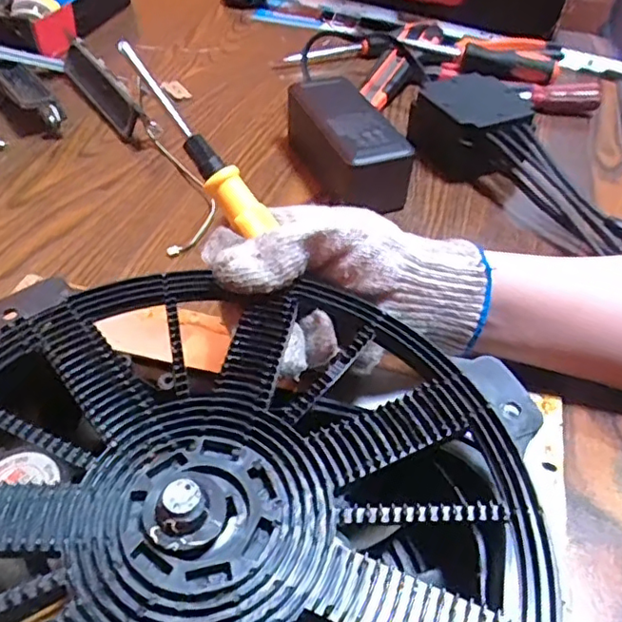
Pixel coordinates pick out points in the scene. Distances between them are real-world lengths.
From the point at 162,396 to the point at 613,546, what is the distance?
216 mm

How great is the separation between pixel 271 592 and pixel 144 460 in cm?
6.6

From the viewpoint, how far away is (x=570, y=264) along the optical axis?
0.32 meters

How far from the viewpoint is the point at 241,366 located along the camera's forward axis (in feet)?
0.80

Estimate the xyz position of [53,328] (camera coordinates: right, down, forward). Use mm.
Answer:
(-109, 7, 249)

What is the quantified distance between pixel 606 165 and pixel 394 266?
32.6 centimetres

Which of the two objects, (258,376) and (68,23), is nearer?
(258,376)

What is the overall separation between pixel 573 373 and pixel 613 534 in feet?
0.27

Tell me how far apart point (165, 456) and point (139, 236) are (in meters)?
0.24

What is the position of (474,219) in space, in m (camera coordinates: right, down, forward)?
(0.123, -0.069, 0.445)

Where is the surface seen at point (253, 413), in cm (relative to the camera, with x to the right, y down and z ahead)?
(-2.2, 4.0, 22.9)

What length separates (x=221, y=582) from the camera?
185mm

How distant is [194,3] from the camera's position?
751 millimetres

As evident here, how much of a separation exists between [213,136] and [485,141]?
0.24 metres

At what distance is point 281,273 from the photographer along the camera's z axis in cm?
26.4

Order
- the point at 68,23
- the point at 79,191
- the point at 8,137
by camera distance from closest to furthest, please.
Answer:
the point at 79,191 → the point at 8,137 → the point at 68,23

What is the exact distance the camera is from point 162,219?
43.2 centimetres

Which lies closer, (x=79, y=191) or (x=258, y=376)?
(x=258, y=376)

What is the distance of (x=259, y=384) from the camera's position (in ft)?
0.78

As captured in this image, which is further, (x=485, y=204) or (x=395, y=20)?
(x=395, y=20)

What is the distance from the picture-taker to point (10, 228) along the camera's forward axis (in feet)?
1.36

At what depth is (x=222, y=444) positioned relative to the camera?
0.22m

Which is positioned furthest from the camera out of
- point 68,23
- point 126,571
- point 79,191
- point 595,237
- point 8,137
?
point 68,23
